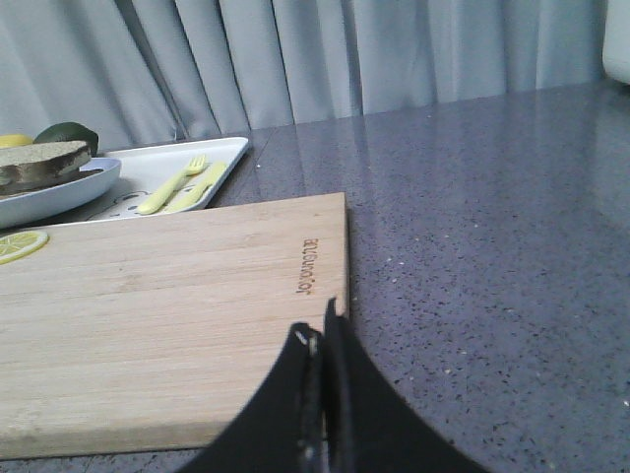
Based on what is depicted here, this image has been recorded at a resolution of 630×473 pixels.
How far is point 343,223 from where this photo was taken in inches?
13.91

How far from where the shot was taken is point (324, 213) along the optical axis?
0.375 meters

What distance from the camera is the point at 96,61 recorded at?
751mm

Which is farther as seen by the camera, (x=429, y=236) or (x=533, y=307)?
(x=429, y=236)

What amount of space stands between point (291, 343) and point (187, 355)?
6.22 inches

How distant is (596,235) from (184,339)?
10.44 inches

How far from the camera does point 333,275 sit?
0.289 metres

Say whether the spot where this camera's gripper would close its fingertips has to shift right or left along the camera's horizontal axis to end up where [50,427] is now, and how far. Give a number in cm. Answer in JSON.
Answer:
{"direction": "left", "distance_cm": 11.6}

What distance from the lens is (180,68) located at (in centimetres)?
73.4

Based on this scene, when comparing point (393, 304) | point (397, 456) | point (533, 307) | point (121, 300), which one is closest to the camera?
point (397, 456)

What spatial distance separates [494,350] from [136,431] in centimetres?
16.7

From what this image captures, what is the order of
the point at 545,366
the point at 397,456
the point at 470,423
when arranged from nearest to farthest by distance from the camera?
1. the point at 397,456
2. the point at 470,423
3. the point at 545,366

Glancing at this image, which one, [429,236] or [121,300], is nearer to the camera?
[121,300]

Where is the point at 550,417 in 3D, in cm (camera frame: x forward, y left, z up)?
(19.5, -9.5, -7.7)

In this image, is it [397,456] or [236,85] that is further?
[236,85]

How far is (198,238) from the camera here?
1.208 ft

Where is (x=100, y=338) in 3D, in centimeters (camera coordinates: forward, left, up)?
(26.7, 11.6, -6.2)

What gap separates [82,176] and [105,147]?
305 mm

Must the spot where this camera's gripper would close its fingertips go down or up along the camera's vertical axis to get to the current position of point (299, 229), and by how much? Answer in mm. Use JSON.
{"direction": "up", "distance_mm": 29}

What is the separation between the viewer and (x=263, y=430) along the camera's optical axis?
7.1 centimetres

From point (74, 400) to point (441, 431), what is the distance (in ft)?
0.538

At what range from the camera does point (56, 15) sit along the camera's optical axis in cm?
71.2

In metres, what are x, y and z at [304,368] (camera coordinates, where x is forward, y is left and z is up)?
(0.090, 0.001, -0.026)

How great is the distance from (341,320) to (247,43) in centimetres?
67.7

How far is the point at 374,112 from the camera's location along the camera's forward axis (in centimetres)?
75.1

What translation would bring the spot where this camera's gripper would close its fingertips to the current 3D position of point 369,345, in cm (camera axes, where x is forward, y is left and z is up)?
(13.5, -2.7, -3.0)

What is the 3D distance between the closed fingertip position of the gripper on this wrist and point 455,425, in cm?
11.1
